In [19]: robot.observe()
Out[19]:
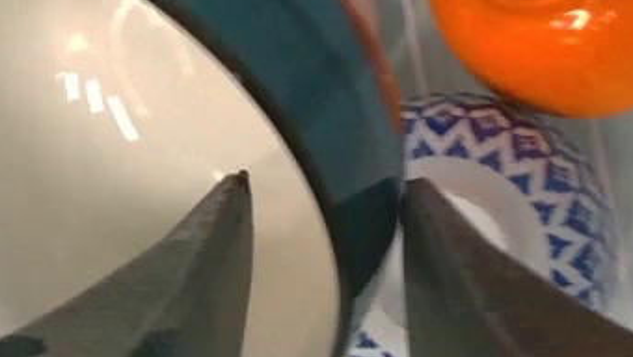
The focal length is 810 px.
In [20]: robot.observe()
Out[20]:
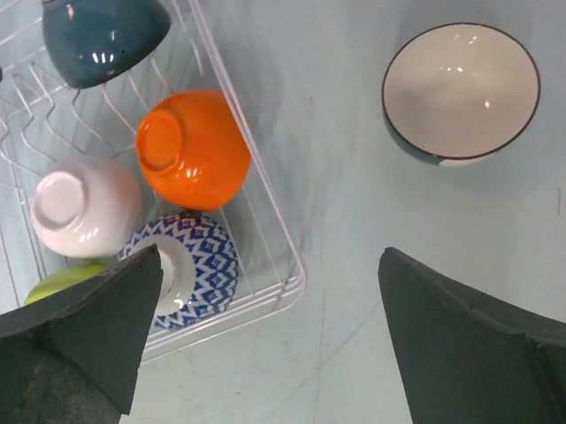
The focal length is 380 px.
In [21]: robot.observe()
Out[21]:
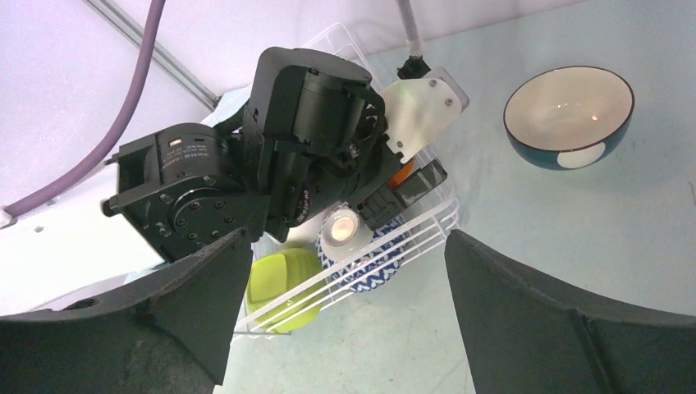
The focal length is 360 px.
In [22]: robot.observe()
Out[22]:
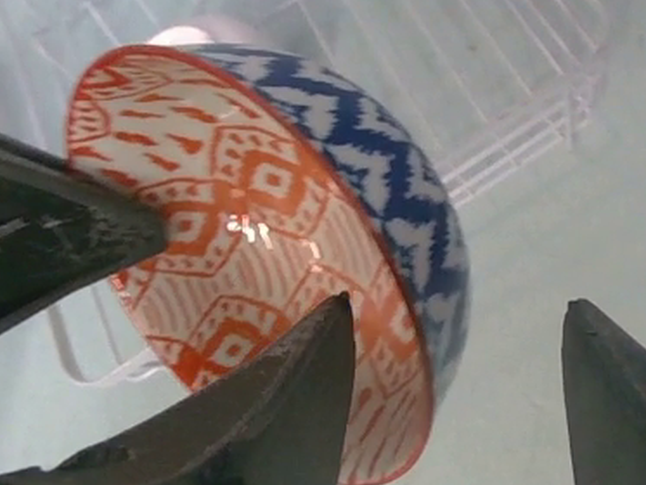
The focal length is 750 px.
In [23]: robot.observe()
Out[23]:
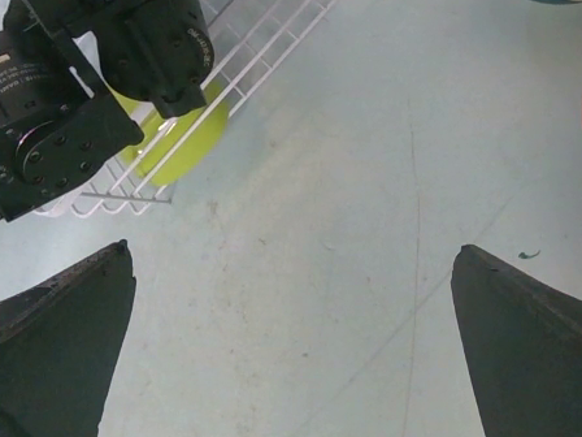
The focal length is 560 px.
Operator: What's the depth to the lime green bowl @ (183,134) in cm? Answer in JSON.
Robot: {"value_cm": 41.6}
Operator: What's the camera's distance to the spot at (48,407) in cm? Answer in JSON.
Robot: {"value_cm": 10.0}
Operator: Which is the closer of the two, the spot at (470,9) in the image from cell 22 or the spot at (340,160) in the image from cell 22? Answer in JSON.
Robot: {"value": "spot at (340,160) in the image from cell 22"}
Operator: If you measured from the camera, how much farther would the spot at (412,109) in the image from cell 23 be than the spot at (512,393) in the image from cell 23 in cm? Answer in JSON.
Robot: {"value_cm": 28.2}
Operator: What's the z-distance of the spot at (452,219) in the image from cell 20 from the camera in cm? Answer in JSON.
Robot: {"value_cm": 34.6}
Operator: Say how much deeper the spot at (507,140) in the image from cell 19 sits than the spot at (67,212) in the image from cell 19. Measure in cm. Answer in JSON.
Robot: {"value_cm": 8.6}
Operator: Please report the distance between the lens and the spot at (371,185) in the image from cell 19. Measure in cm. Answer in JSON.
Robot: {"value_cm": 12.6}
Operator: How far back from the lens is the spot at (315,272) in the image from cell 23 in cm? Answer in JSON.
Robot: {"value_cm": 40.4}
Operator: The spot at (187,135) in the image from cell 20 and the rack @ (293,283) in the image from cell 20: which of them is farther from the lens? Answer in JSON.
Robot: {"value": "rack @ (293,283) in the image from cell 20"}
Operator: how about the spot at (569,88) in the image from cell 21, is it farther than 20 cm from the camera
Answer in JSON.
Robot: {"value": true}
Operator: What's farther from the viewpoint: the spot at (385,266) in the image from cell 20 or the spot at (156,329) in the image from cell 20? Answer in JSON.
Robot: {"value": "spot at (156,329) in the image from cell 20"}
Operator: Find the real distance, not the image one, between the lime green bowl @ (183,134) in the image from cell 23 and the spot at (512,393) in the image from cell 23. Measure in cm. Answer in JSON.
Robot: {"value_cm": 34.4}
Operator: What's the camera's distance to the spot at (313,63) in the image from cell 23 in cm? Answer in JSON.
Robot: {"value_cm": 43.5}
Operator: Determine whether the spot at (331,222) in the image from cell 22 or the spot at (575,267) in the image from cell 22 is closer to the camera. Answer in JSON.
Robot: {"value": "spot at (331,222) in the image from cell 22"}
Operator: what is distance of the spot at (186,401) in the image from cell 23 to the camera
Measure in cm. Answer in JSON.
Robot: {"value_cm": 43.6}
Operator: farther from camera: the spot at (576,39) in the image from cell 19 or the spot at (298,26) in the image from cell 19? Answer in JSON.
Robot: {"value": "spot at (576,39) in the image from cell 19"}
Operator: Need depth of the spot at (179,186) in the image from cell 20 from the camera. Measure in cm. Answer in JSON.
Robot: {"value_cm": 32.4}
